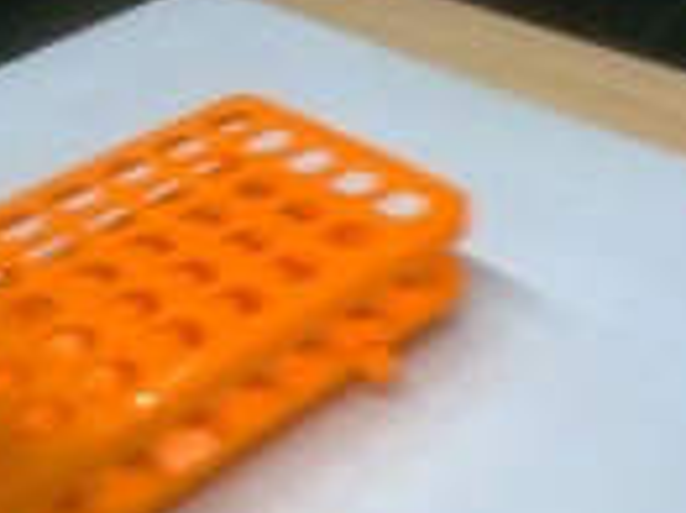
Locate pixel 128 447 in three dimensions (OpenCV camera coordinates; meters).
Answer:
(-0.057, 0.051, 0.302)

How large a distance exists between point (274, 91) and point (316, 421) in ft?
0.75

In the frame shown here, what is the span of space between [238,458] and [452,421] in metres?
0.07

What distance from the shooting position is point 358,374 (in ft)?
1.21

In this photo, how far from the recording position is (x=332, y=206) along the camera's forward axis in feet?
1.22

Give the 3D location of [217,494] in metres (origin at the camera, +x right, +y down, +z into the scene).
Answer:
(-0.037, 0.071, 0.338)

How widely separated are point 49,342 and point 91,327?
1.3 cm

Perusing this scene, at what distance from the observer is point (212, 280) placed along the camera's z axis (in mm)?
351

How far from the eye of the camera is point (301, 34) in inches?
23.41

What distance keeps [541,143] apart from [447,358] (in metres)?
0.14

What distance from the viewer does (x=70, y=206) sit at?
395mm

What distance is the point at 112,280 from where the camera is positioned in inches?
13.95

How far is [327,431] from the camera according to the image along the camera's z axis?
0.36 meters

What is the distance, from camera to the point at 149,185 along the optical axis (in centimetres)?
39.5

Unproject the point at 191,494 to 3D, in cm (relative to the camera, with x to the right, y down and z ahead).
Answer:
(-4.5, 7.2, 33.9)

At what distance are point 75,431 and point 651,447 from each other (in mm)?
168

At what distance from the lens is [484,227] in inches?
17.29
